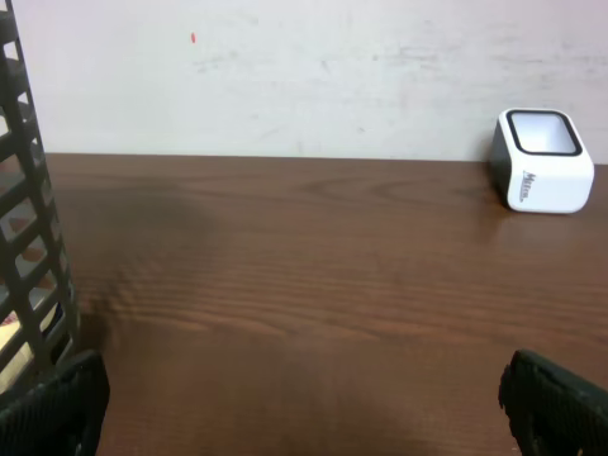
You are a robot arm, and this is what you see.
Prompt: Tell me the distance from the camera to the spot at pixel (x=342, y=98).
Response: 22.2 inches

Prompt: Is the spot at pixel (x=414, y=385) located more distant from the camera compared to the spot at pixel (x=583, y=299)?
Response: no

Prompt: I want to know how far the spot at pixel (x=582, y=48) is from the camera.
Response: 19.9 inches

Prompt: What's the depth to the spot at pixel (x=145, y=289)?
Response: 14.3 inches

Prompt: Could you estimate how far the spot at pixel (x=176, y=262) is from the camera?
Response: 15.6 inches

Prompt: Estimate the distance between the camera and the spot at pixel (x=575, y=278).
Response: 14.6 inches

